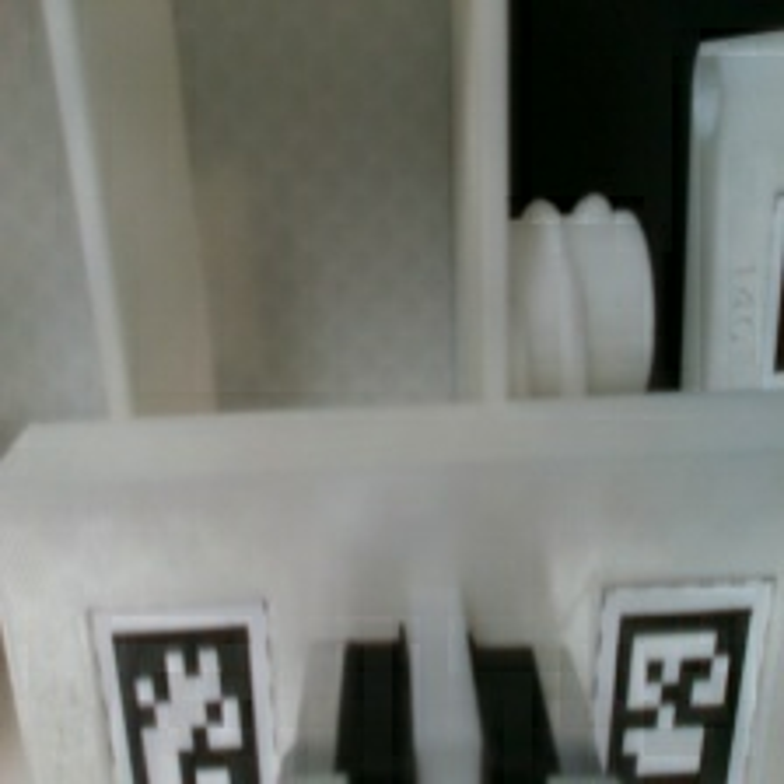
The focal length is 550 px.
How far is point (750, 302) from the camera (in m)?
0.13
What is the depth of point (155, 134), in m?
0.11
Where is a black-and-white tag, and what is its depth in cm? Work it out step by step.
Pixel: (190, 694)
Edges: (106, 701), (267, 694)
Span in pixels = sqrt((267 - 106)^2 + (701 - 694)^2) = 161 px
Real span: about 2.1 cm
Depth = focal length * real span / span in pixels = 550 * 2.1 / 161 = 7.2 cm
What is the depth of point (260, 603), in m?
0.07
